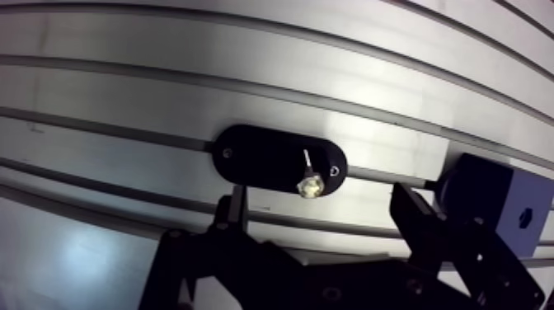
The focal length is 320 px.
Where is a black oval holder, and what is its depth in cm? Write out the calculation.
Position in the image: (255, 157)
Edges: (208, 148), (347, 174)
Span in pixels = √((347 − 208)² + (174 − 148)²) = 141 px
True span ≈ 10.8 cm
Depth = focal length × true span / span in pixels = 320 × 10.8 / 141 = 24.5 cm
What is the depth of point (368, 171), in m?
0.258
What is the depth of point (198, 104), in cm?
23.5
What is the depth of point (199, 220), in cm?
25.4
